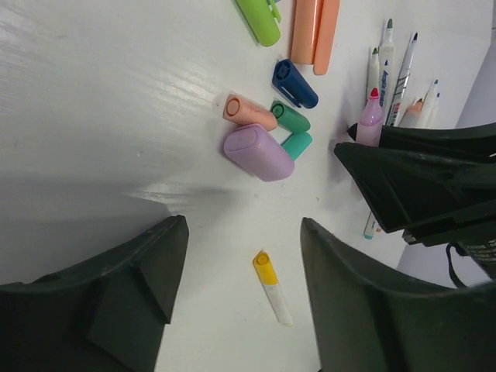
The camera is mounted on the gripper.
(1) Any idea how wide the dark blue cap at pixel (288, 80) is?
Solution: Roughly 0.015 metres.
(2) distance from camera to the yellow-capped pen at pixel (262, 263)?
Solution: About 0.219 metres.
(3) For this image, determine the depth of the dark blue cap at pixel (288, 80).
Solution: It's 0.163 metres away.
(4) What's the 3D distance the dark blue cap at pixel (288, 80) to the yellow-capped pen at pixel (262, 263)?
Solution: It's about 0.126 metres.
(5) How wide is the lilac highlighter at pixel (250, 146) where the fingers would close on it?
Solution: I'd say 0.022 metres.
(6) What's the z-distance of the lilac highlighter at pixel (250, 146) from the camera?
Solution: Roughly 0.145 metres.
